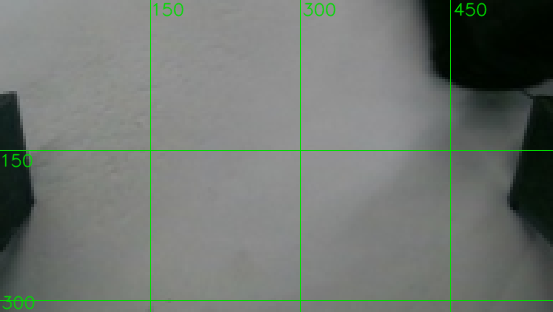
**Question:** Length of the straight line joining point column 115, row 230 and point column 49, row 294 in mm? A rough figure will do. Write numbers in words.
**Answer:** Sixteen millimetres

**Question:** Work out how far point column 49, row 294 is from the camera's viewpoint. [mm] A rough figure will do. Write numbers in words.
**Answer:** Eighty-seven millimetres

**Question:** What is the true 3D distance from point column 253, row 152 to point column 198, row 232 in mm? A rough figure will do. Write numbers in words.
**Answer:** Twenty millimetres

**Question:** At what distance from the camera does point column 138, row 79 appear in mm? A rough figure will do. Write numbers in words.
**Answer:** One hundred four millimetres

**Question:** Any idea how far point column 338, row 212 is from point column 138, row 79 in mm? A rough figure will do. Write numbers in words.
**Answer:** Fifty millimetres

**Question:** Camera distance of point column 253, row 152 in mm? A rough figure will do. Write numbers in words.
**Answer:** One hundred one millimetres

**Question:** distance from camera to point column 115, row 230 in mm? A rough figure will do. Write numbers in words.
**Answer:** Ninety-two millimetres

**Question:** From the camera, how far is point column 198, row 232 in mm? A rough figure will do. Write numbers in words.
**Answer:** Ninety-four millimetres

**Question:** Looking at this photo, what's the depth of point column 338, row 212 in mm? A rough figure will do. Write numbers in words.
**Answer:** Ninety-nine millimetres

